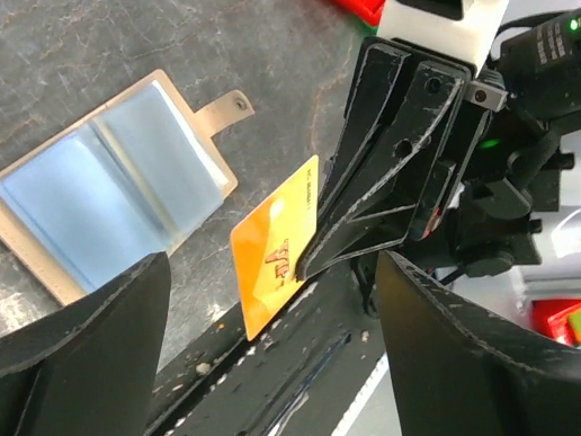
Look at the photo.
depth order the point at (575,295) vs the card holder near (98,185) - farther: point at (575,295)
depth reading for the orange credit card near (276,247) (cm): 21.0
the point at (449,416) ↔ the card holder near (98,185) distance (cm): 25.5
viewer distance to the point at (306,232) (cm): 23.0
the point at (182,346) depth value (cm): 32.9
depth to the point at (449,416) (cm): 8.8
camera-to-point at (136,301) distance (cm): 11.2
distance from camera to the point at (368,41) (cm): 25.4
